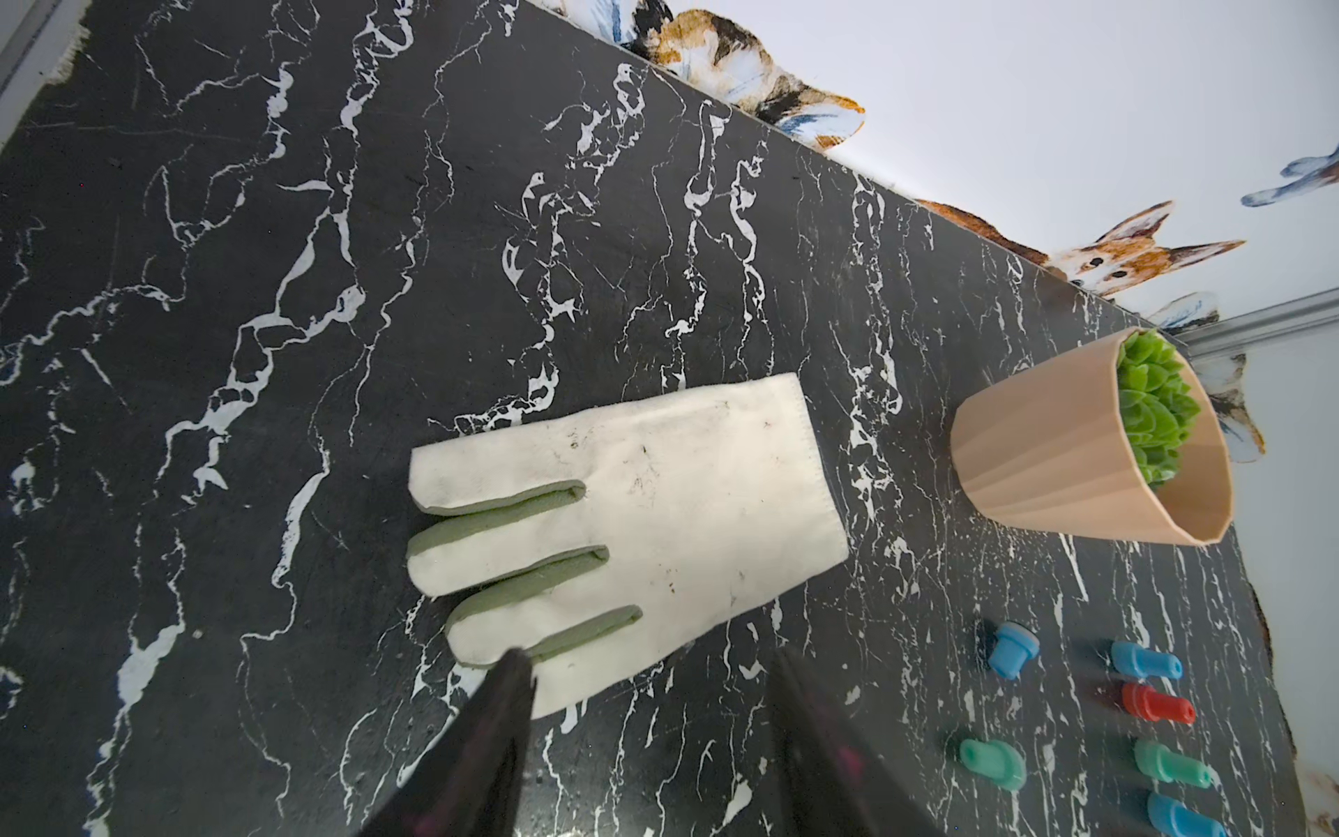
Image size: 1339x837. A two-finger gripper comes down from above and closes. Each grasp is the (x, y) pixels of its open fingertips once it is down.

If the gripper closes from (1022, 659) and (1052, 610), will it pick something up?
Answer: No

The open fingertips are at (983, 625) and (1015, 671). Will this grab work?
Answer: Yes

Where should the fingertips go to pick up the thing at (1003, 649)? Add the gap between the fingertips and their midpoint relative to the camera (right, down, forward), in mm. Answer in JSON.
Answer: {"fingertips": [[981, 611], [1021, 677]], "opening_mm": 58, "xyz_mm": [269, 172, 363]}

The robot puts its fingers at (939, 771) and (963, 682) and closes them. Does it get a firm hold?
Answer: No

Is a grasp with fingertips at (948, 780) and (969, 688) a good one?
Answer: No

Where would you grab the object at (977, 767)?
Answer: [[974, 719], [985, 801]]

